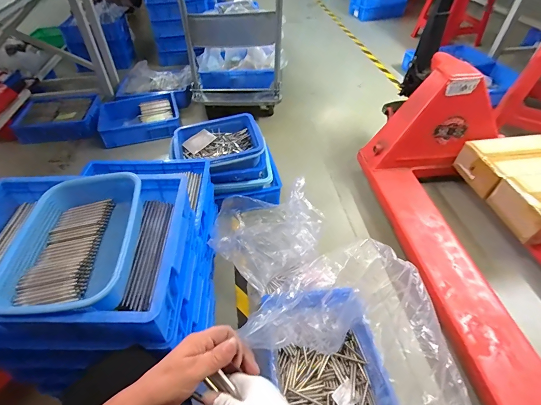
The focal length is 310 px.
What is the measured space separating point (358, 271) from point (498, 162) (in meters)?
0.735

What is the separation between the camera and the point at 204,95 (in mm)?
1602

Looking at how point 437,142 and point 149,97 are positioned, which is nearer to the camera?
point 437,142

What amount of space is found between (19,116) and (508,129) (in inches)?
92.28

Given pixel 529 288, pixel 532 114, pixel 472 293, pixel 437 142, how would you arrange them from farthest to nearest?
pixel 532 114 > pixel 437 142 > pixel 529 288 > pixel 472 293

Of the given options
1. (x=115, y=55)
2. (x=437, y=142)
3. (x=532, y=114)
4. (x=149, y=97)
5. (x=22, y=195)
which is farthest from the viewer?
(x=115, y=55)

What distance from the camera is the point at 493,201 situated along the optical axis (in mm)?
1136

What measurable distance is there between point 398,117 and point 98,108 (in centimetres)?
147.1

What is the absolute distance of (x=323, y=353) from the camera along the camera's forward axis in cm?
83.0

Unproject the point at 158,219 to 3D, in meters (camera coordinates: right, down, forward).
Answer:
(-0.222, 0.034, 0.592)

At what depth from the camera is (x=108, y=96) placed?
1739 mm

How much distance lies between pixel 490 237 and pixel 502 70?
124.3 centimetres

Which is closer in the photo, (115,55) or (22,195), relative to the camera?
(22,195)

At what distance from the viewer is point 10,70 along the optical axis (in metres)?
1.629

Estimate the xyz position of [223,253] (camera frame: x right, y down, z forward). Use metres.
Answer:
(-0.153, 0.160, 0.968)

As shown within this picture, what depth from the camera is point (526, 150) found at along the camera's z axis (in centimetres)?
117.1

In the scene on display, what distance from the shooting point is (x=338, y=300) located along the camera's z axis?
0.750 meters

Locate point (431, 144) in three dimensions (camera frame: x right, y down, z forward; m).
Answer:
(0.590, -0.218, 1.234)

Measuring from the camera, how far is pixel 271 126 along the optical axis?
1.791 m

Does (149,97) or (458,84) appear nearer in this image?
(458,84)

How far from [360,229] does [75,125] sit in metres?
1.392

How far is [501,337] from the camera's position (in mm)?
846

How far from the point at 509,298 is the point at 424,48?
94.6 cm
